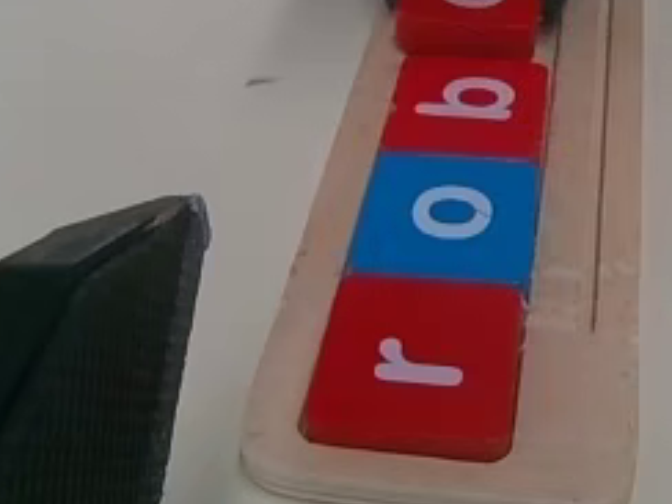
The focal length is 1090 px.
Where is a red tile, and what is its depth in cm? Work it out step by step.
Pixel: (420, 356)
Opposite edges: (320, 357), (520, 376)
Apparent span = sqrt((520 - 320)^2 + (376 - 357)^2) = 201 px
Real span: about 3.2 cm
Depth = focal length * real span / apparent span = 1090 * 3.2 / 201 = 17.4 cm
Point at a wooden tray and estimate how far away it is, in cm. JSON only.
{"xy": [568, 475], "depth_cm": 16.6}
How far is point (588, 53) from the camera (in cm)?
24.7
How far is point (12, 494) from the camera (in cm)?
6.4
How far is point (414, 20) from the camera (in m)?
0.235
